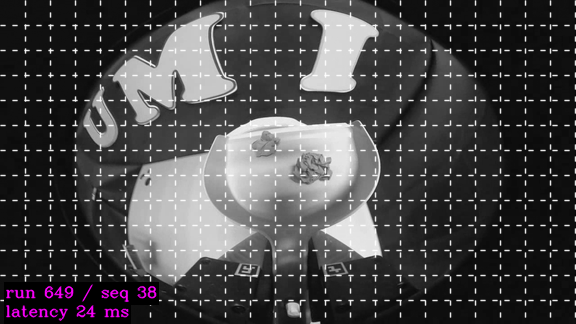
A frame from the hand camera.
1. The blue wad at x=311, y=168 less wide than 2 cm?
No
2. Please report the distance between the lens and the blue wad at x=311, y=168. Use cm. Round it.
17 cm
